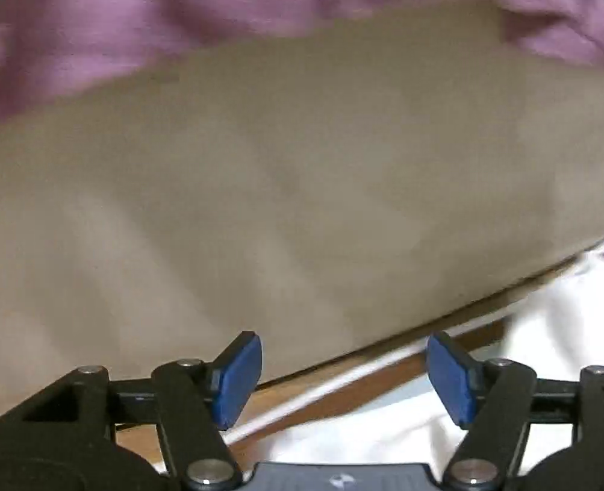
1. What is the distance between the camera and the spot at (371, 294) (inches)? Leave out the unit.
9.2
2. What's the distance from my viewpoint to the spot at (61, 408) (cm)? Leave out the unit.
8.3
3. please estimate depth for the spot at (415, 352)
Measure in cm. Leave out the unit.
25.1
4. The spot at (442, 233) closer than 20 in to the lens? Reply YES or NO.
YES.
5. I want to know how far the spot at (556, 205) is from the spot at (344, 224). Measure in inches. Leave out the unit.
5.8
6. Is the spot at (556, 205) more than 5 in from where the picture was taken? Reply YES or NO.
YES.
